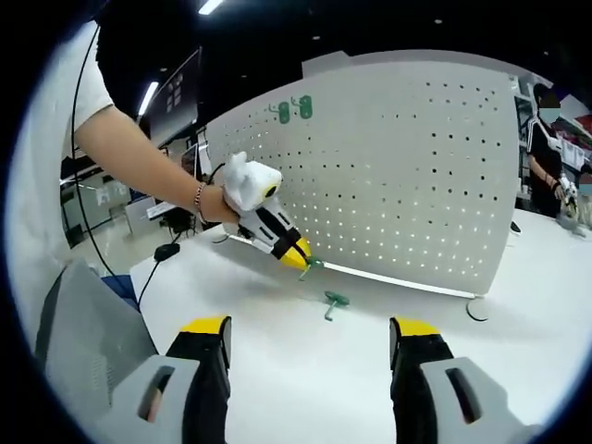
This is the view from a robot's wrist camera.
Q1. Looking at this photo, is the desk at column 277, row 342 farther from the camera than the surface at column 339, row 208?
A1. no

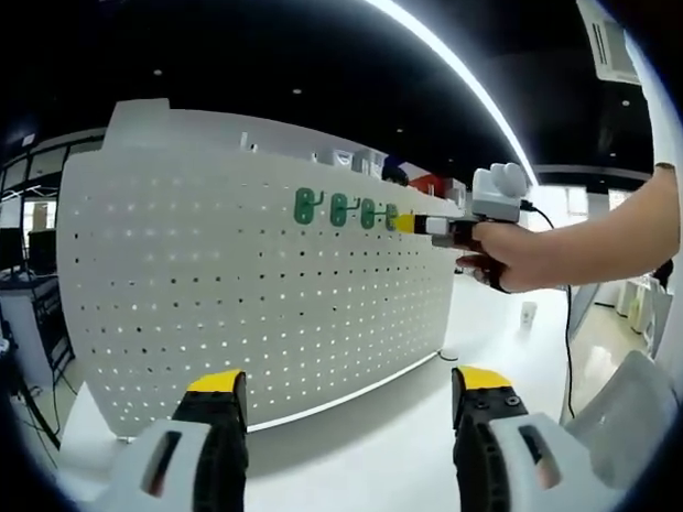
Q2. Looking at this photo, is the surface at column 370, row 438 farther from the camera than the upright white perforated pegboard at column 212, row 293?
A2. yes

